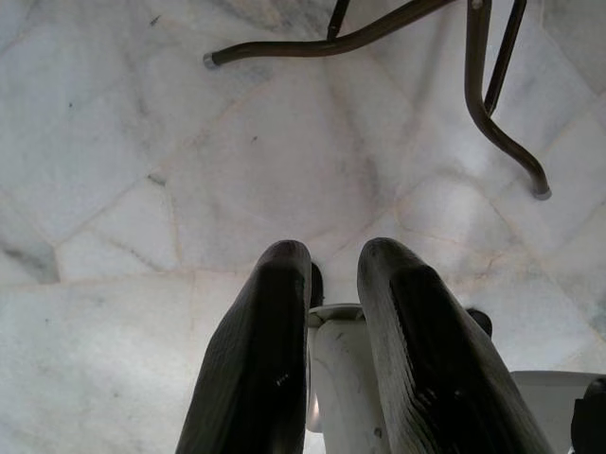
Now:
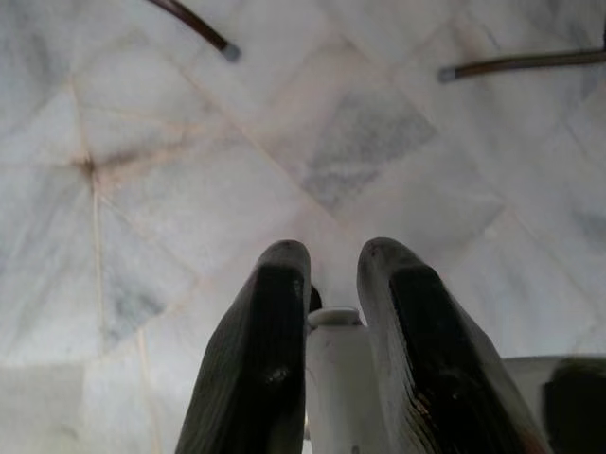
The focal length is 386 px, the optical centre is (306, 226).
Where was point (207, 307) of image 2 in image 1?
[116, 323]
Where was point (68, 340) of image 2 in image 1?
out of view
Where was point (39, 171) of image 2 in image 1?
out of view
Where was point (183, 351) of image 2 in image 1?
[87, 362]
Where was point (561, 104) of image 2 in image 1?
hidden
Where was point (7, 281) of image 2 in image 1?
out of view
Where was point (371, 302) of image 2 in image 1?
on the gripper
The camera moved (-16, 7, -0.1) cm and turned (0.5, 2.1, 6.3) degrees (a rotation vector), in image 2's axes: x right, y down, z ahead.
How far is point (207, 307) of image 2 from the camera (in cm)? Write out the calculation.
In image 1: (116, 323)
Lens distortion: small
Without the rotation = (116, 323) rotated by (-0.5, -2.1, -6.3) degrees = (110, 350)
Disparity in x = 110 − 207 = -97 px
Pixels from centre = 110 − 306 = -196 px
Depth = (focal length × move right − pixels from centre × move ahead) ÷ disparity = (386 × (-16) − (-196) × (-0.1)) ÷ (-97) = (-6176 − 19.6) ÷ (-97) = -6195.6 ÷ (-97) = 63.9 cm
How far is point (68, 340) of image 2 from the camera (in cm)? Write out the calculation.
In image 1: out of view, so can't triangulate
Estimated depth ≈ 60.8 cm
